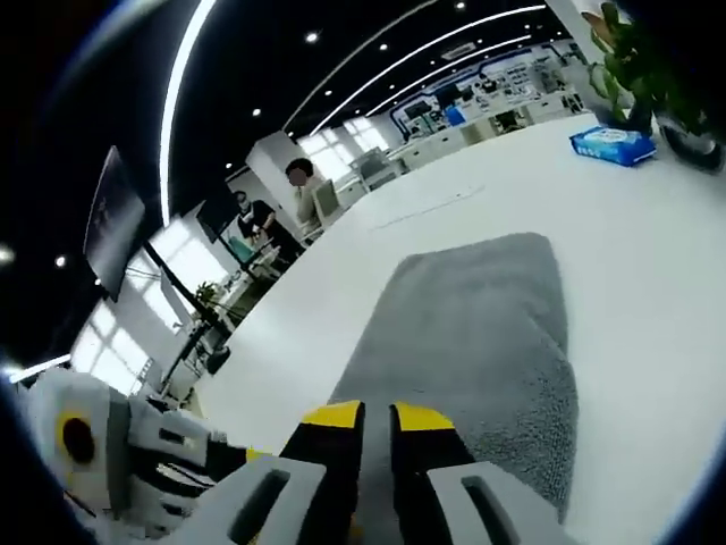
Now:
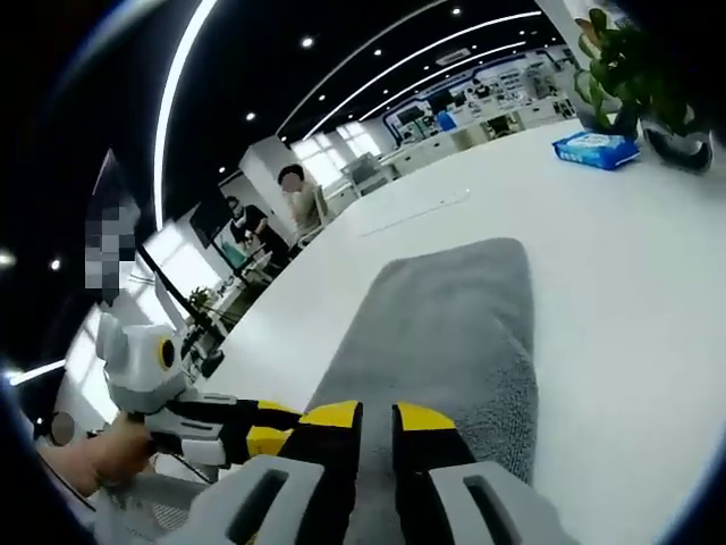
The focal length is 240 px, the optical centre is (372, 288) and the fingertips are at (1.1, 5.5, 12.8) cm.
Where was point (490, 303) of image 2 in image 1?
[520, 298]
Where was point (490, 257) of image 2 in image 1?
[516, 251]
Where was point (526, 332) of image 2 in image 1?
[560, 330]
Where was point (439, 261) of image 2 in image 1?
[460, 256]
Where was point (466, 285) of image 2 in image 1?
[493, 280]
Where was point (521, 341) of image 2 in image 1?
[557, 343]
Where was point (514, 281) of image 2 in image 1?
[544, 275]
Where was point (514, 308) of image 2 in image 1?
[544, 304]
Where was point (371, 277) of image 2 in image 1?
[388, 273]
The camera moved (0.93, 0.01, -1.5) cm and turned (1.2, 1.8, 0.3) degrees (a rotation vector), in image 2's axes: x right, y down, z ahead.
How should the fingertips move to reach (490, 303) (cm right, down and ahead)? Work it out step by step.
Same point in image 1: (520, 298)
Lens distortion: too large to triangulate
Depth by eye ≈ 18.2 cm
Right of the camera ≈ 9.8 cm
Down from the camera ≈ 1.3 cm
Offset = (right, down, depth) − fingertips = (9.8, 1.3, 18.2) − (1.1, 5.5, 12.8) = (8.7, -4.2, 5.4) cm
Between the fingers? no
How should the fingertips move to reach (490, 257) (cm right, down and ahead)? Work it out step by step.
Same point in image 1: (516, 251)
Lens distortion: too large to triangulate
Depth by eye ≈ 23.4 cm
Right of the camera ≈ 12.6 cm
Down from the camera ≈ -3.3 cm
Offset = (right, down, depth) − fingertips = (12.6, -3.3, 23.4) − (1.1, 5.5, 12.8) = (11.5, -8.8, 10.6) cm
Between the fingers? no
